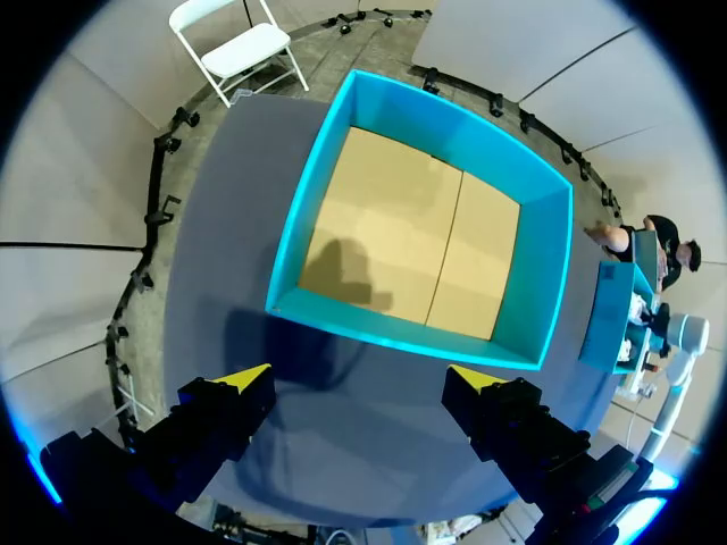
Between the surface at x=336, y=397 and the surface at x=473, y=99, the one more in the foreground is the surface at x=336, y=397.
From the lens, the surface at x=319, y=145 is about 21.4 centimetres away.
Of the surface at x=374, y=274 and the surface at x=478, y=467, the camera is farther from the surface at x=478, y=467.
Looking through the camera, the surface at x=374, y=374 is about 37.8 centimetres away.
The depth of the surface at x=255, y=125 is 33.1 centimetres.
